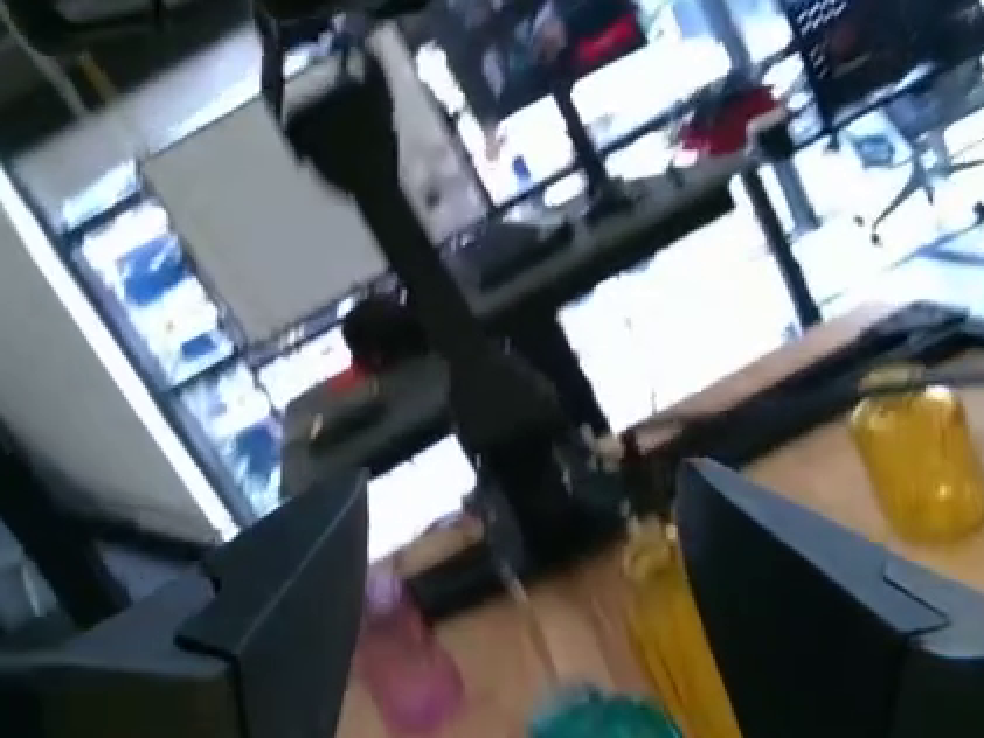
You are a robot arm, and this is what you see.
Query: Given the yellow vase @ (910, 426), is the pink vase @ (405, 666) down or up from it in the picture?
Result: down
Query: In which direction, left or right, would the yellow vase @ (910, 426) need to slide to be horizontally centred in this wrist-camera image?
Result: left
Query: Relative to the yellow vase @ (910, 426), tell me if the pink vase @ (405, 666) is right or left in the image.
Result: left
